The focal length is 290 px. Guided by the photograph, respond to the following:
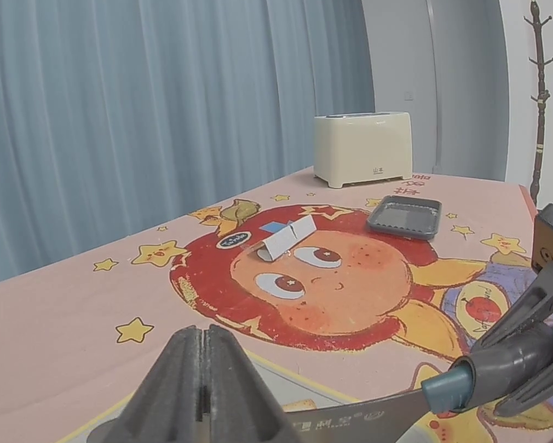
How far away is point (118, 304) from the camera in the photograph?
276 millimetres

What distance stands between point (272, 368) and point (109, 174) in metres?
0.855

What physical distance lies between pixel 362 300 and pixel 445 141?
8.593ft

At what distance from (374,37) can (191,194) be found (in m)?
2.369

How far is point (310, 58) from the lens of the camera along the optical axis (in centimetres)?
166.6

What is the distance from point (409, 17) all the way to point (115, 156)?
2.690 metres

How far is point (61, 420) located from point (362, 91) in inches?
106.30

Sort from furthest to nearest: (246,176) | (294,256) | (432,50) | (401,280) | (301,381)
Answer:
(432,50)
(246,176)
(294,256)
(401,280)
(301,381)

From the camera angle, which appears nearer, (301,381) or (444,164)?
(301,381)

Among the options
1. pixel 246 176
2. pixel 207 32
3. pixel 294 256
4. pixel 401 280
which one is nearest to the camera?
pixel 401 280

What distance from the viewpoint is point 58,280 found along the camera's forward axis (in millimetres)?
305

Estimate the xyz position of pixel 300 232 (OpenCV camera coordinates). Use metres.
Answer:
(0.034, 0.016, 0.420)

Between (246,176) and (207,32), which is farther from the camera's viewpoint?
(246,176)

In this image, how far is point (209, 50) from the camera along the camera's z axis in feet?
3.502

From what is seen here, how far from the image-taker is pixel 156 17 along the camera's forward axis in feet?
2.702

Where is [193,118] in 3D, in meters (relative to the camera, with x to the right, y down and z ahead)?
(-0.316, -0.409, 1.046)

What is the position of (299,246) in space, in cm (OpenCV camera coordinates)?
(3.3, 3.6, 41.0)

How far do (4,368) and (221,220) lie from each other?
0.397 metres

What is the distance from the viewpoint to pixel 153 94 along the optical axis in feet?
2.863

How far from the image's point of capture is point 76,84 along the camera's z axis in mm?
666

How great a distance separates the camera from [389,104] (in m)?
2.516

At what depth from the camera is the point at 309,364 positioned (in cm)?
22.0

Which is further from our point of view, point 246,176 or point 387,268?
point 246,176
